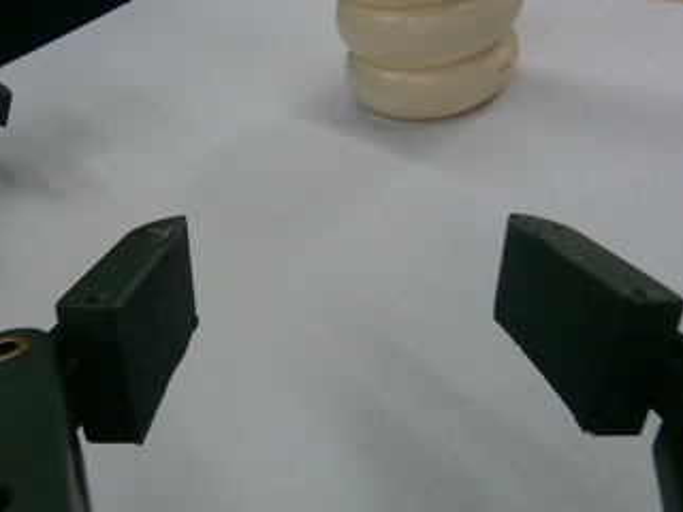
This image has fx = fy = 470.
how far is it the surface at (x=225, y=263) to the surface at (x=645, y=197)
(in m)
0.195
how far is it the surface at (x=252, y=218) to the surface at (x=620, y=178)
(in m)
0.179
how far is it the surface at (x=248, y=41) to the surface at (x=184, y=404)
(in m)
0.335
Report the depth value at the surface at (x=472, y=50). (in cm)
24.5
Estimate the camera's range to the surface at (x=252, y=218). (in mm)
246
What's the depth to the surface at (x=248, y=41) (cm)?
40.4
